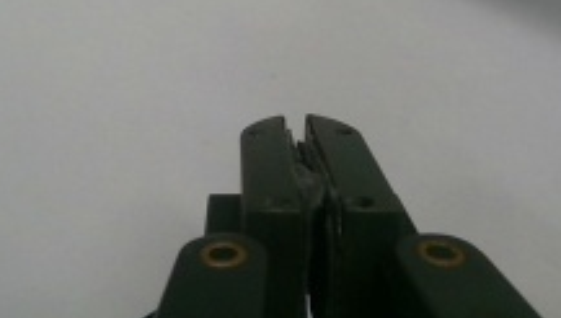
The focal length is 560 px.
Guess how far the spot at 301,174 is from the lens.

3.6 in.

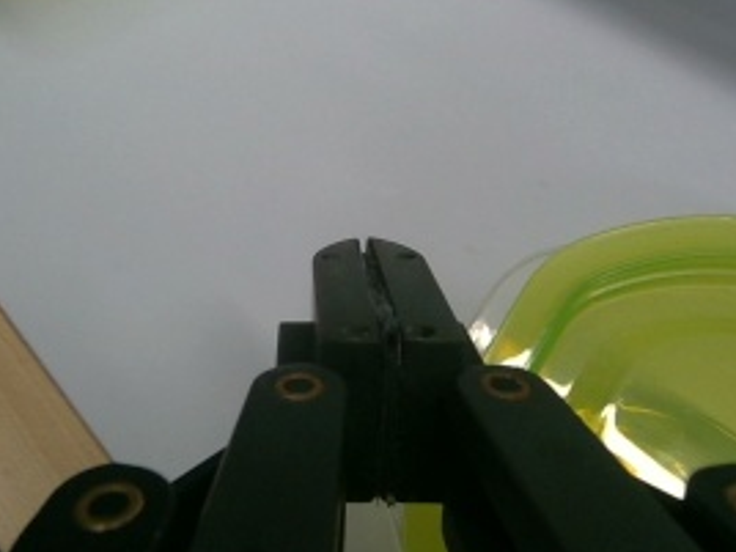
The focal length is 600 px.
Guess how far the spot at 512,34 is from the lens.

7.9 in.

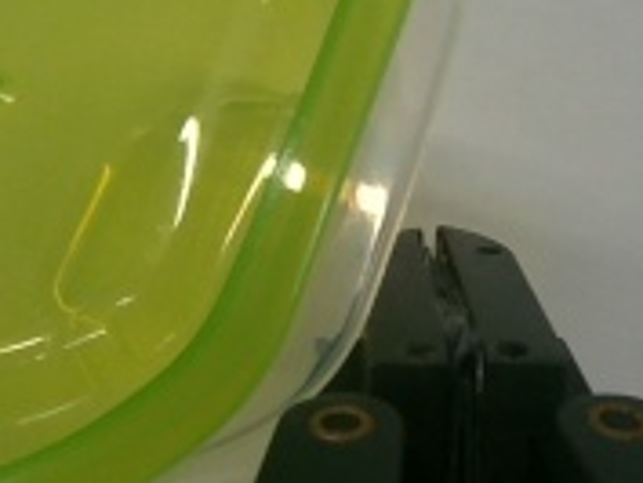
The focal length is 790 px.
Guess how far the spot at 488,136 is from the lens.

5.4 in.

